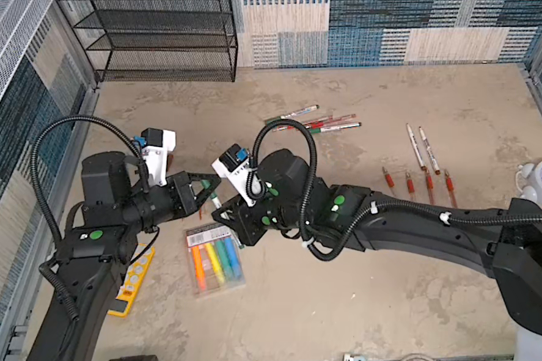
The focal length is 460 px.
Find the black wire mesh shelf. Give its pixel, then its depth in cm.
(140, 12), 111.3 cm
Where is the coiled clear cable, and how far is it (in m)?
(425, 357), 0.779 m
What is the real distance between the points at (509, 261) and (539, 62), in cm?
92.5
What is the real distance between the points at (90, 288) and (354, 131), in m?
0.707
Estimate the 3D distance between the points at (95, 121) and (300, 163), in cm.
30.7
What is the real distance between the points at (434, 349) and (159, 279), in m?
0.516
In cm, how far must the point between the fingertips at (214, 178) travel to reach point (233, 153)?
11.2
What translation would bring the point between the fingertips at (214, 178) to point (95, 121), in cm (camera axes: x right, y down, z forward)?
-15.3, -9.8, -11.5
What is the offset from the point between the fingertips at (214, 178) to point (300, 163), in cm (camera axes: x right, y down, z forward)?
14.5, -4.2, -16.2
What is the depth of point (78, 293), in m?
0.507
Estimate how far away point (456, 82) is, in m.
1.206
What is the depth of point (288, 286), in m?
0.878
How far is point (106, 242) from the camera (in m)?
0.569
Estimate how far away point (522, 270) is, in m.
0.456
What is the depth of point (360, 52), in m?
1.235
